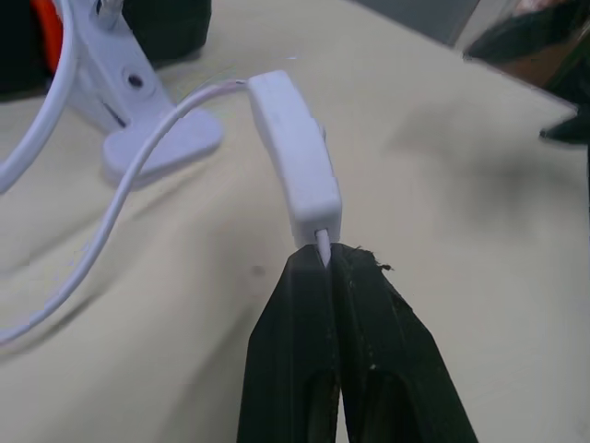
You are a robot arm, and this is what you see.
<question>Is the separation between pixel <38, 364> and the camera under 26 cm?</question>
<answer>yes</answer>
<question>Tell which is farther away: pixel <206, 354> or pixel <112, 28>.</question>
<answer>pixel <112, 28></answer>
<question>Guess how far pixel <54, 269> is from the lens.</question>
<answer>15 cm</answer>
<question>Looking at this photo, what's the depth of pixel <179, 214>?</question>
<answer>19 cm</answer>
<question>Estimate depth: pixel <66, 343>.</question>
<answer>13 cm</answer>
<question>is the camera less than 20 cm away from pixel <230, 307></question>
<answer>yes</answer>
